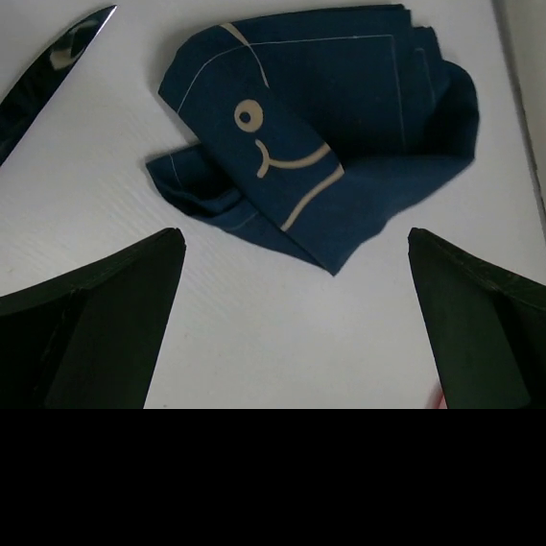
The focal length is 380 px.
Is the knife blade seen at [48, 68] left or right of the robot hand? The side of the gripper that the knife blade seen at [48, 68] is on is the left.
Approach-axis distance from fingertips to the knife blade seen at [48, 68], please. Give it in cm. The along-axis distance from the fingertips to the knife blade seen at [48, 68] works out to 10.8 cm.
